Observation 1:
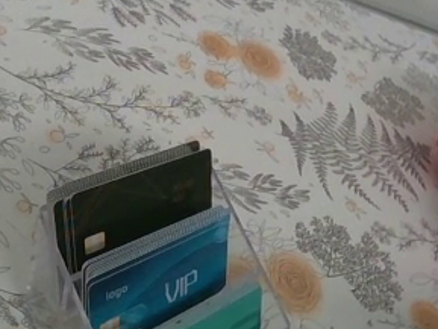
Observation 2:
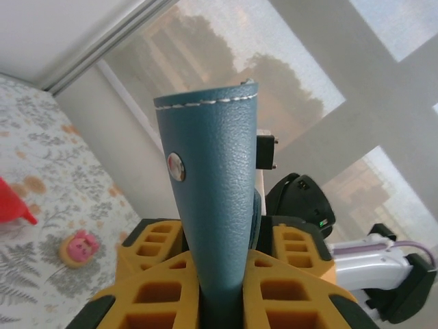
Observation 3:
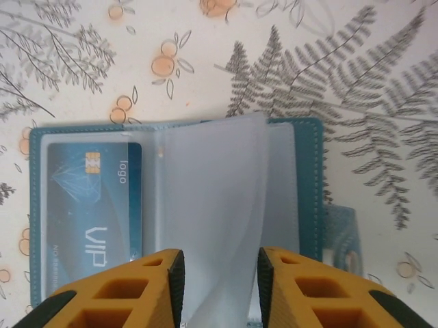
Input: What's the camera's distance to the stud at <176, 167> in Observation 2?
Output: 5.7 cm
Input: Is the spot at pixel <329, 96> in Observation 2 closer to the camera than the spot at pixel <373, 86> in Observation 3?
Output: no
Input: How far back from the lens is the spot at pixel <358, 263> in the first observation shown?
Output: 43.0 cm
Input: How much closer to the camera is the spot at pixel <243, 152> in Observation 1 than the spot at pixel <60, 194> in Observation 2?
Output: 7.5 cm
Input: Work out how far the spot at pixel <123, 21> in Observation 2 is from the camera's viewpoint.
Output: 75.2 cm
